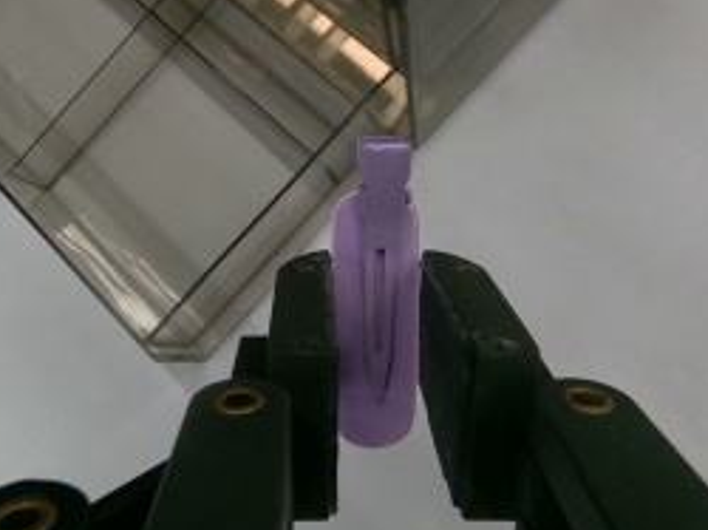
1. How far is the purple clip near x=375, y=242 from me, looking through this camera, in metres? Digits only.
0.087
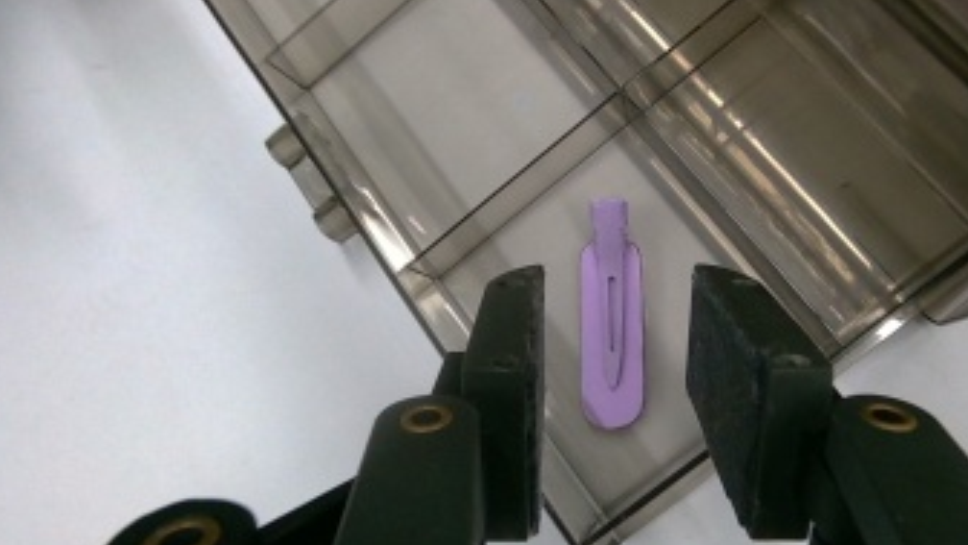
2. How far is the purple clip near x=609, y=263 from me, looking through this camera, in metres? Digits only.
0.149
